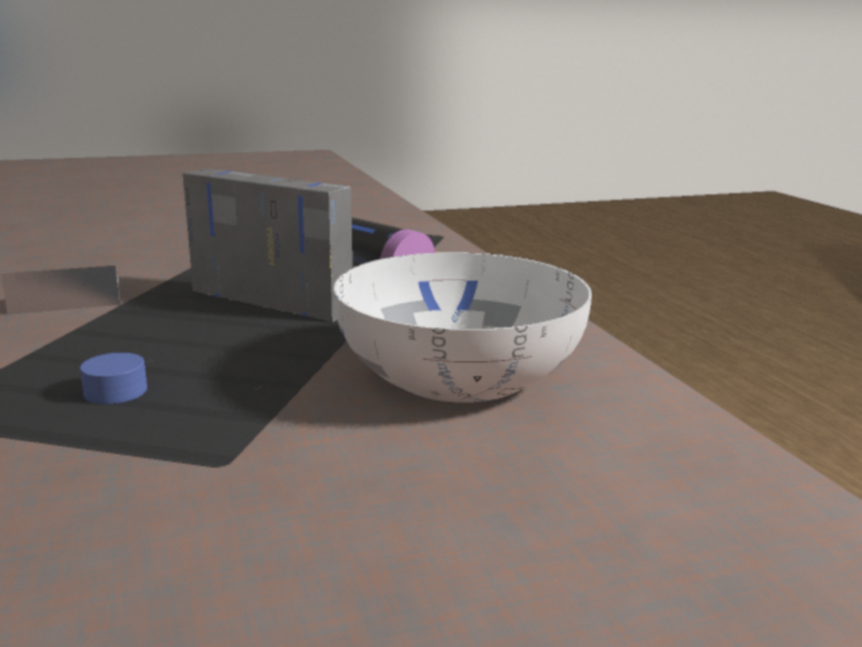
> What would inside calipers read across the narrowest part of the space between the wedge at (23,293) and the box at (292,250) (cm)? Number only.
6.5
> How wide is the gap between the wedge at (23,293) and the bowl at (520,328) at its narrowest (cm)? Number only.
24.6
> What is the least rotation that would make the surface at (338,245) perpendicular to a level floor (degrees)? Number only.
0
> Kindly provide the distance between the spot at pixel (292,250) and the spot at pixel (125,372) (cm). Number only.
20.2
